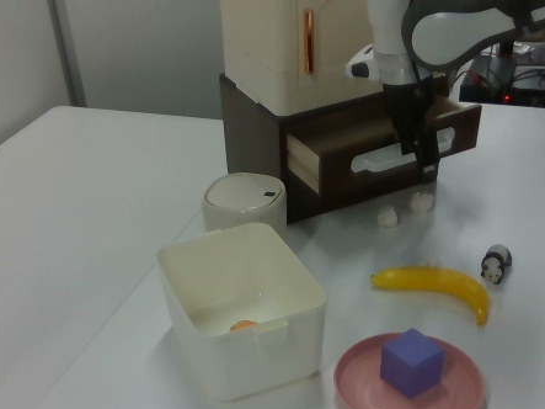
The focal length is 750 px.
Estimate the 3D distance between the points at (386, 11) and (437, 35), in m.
0.125
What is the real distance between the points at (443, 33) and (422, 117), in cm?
21.3
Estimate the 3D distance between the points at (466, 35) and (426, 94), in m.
0.192
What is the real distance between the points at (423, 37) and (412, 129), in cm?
22.2
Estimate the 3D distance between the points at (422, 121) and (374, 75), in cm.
10.0
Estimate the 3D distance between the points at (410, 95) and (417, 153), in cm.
9.3
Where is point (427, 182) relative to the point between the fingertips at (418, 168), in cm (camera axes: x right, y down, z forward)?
0.3, 3.1, -4.6
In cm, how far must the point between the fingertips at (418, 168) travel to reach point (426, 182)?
5.6
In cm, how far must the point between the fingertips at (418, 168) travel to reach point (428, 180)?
5.7
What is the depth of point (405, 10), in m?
1.012
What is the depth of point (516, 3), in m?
0.878
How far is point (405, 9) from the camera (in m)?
1.011
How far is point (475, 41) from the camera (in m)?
0.917
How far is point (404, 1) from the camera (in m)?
1.005
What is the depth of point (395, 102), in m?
1.116
